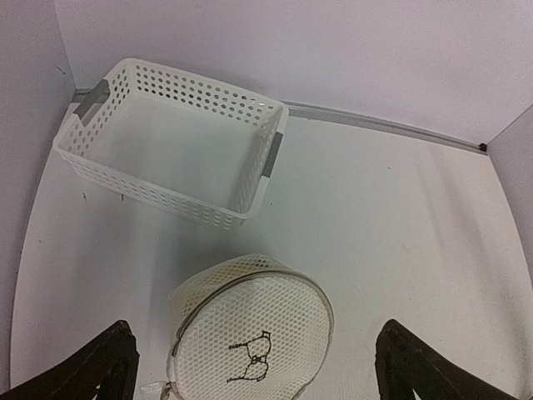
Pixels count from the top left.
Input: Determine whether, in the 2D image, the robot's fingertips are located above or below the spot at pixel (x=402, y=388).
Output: above
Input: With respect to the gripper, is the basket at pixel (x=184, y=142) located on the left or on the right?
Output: left
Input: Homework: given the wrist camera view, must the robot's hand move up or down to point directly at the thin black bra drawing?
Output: down
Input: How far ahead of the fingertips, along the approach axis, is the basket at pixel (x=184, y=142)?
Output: 38.3 cm
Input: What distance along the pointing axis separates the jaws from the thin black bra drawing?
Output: 7.9 cm
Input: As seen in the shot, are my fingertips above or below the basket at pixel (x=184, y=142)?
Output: below
